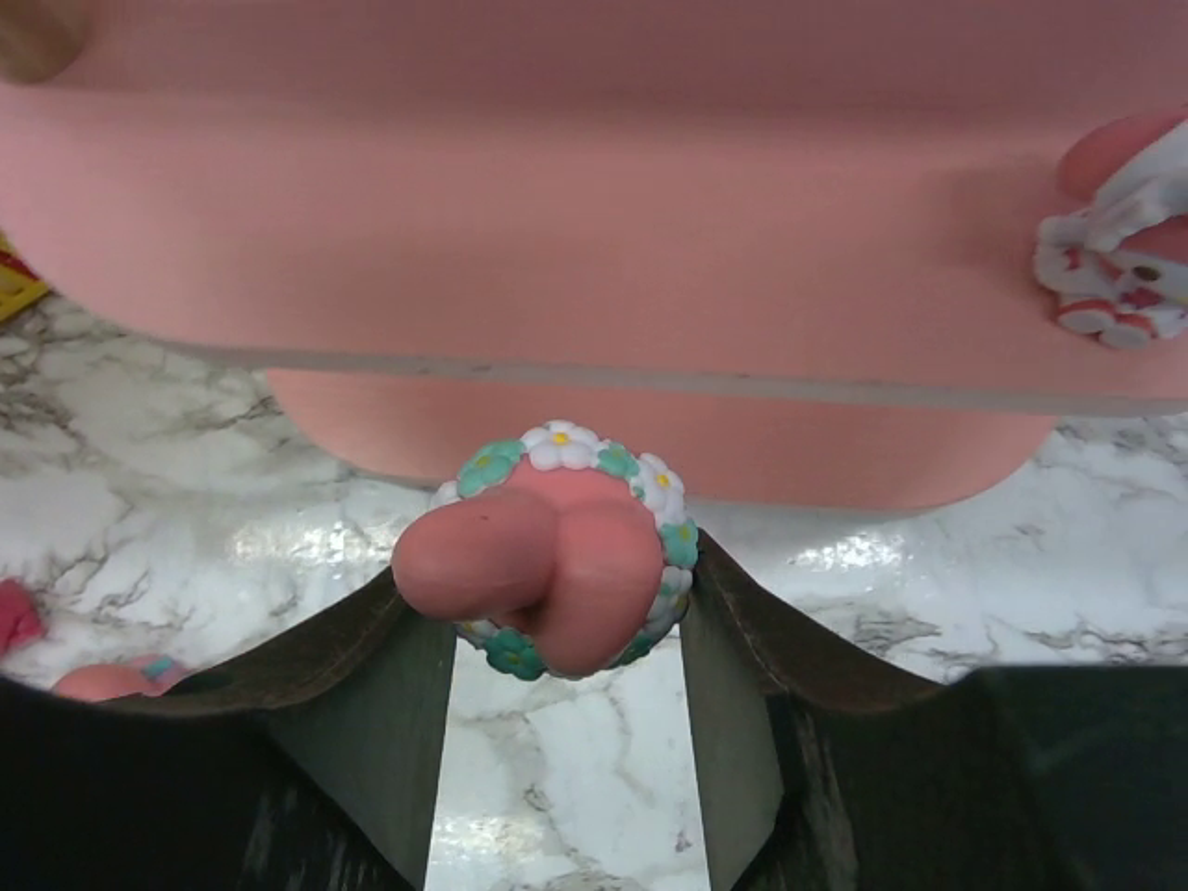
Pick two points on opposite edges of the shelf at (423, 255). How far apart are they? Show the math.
Physical size ≈ 25.6 cm
Endpoints: (23, 255), (1031, 255)
Apparent size = 1031 − 23 = 1008 px
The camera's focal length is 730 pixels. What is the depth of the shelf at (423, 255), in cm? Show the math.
Depth = focal length × physical size / apparent size = 730 × 25.6 / 1008 = 18.5 cm
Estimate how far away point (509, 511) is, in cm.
10.1
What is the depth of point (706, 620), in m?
0.11
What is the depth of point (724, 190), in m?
0.18
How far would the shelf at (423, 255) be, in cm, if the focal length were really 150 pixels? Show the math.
Depth = focal length × physical size / apparent size = 150 × 25.6 / 1008 = 3.8 cm
